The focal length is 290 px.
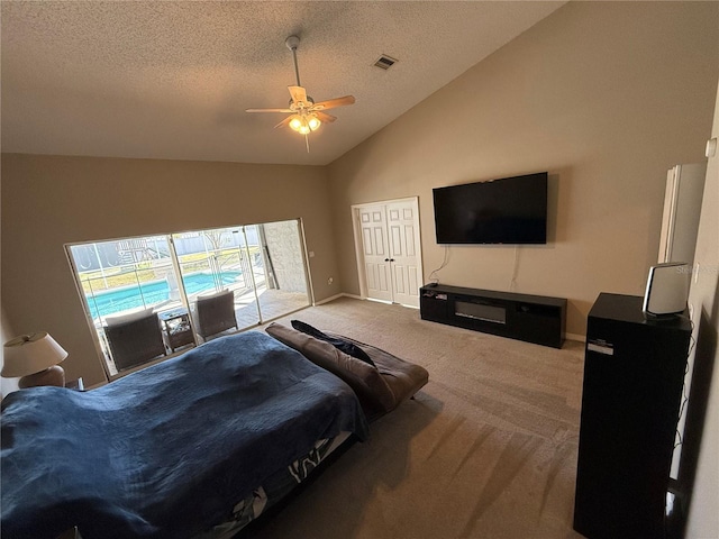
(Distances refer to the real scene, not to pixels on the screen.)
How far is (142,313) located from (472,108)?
5.31 metres

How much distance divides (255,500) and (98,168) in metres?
4.18

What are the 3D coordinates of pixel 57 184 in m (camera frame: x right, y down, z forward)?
(-3.50, -0.98, 3.36)

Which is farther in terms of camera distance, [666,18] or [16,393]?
[666,18]

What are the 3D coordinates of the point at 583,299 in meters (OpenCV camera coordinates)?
(2.75, 0.37, 3.55)

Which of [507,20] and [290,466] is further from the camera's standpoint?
[507,20]

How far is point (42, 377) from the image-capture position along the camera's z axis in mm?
2467

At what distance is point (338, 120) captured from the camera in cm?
433

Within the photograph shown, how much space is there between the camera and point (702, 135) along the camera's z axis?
2.68 meters

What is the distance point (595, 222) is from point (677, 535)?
288 cm

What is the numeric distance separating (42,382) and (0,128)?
2.40 meters

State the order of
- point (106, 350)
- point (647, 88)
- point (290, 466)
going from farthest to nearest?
point (106, 350) → point (647, 88) → point (290, 466)

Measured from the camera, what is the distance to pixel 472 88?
3912mm

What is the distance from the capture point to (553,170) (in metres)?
3.53

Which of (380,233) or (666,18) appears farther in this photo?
(380,233)

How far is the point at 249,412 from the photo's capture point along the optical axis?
6.31 feet

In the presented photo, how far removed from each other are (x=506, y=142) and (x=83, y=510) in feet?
15.8

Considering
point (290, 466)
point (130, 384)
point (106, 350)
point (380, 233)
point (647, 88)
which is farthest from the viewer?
point (380, 233)

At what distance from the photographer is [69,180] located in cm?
343

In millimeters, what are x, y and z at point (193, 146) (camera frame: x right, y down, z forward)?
(-2292, -1702, 4004)

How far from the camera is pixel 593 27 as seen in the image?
301 centimetres

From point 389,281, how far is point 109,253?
4519 millimetres

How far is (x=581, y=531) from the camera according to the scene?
1593 millimetres
